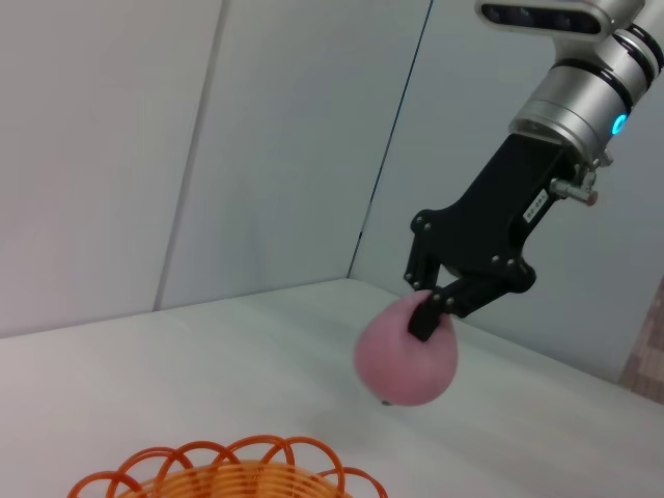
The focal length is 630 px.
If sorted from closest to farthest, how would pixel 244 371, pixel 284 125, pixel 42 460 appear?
pixel 42 460
pixel 244 371
pixel 284 125

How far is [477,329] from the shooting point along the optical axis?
0.873m

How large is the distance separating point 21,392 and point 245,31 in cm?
35.2

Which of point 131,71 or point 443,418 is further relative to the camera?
point 443,418

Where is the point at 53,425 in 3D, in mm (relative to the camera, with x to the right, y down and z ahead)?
(-163, 104, 383)

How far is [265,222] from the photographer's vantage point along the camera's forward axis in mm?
706

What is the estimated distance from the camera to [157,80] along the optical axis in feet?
1.654

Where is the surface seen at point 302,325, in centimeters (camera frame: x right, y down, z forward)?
(-2.4, 7.9, 68.1)

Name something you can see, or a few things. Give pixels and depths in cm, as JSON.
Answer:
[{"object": "peach", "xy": [407, 358], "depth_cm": 39.2}]

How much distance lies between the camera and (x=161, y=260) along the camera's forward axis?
58.4 cm

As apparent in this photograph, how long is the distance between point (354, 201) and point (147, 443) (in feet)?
1.776

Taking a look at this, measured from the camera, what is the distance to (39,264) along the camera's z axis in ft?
1.563

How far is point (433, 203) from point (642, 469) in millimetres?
440

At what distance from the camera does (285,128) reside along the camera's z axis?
676 millimetres

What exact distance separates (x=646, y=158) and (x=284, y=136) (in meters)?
0.446

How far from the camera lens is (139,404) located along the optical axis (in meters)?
0.434

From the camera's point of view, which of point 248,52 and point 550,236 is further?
point 550,236

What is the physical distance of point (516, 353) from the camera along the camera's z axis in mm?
810
